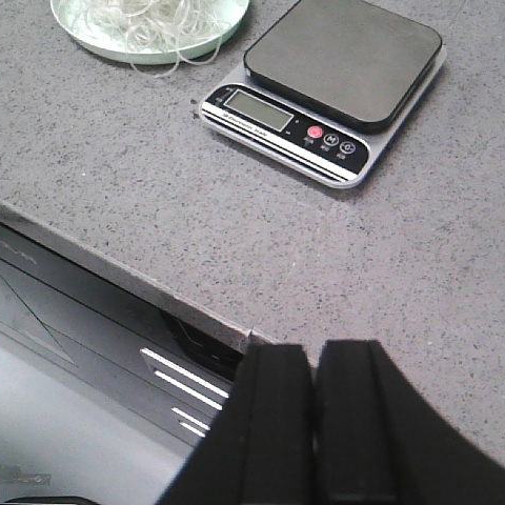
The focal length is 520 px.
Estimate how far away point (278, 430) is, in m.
0.081
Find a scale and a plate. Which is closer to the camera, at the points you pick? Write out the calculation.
Scale: pixel (320, 95), depth ≈ 41.2 cm
Plate: pixel (105, 42), depth ≈ 46.6 cm
Depths: 41.2 < 46.6
Closer to the camera: scale
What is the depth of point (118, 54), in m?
0.453
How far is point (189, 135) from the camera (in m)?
0.427
